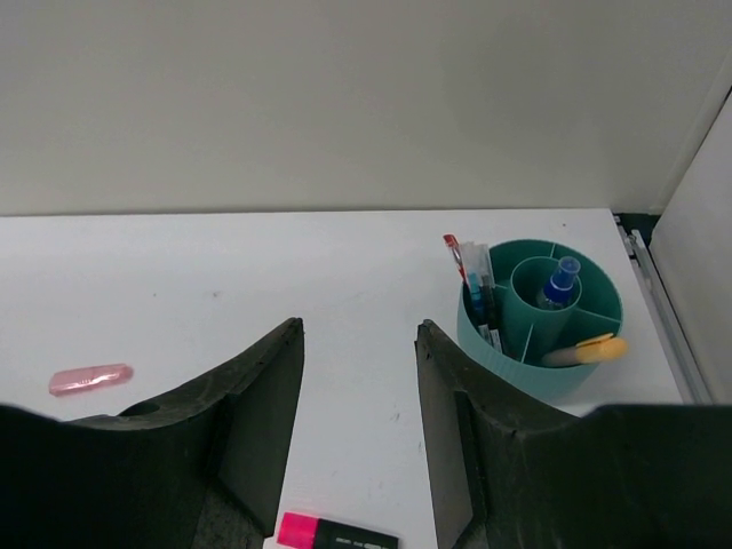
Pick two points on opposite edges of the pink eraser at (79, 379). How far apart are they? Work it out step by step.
Physical size ≈ 8.9 cm
Opposite edges: (49, 386), (131, 369)
Size in the image = √((131 − 49)² + (386 − 369)²) = 84 px
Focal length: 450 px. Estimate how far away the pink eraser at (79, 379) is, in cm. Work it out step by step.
Depth = focal length × physical size / size in the image = 450 × 8.9 / 84 = 47.7 cm
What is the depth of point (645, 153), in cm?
53.5
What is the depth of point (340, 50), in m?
0.456
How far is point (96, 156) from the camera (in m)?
0.585
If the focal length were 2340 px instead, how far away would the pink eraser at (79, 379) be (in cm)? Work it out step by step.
Depth = focal length × physical size / size in the image = 2340 × 8.9 / 84 = 247.9 cm
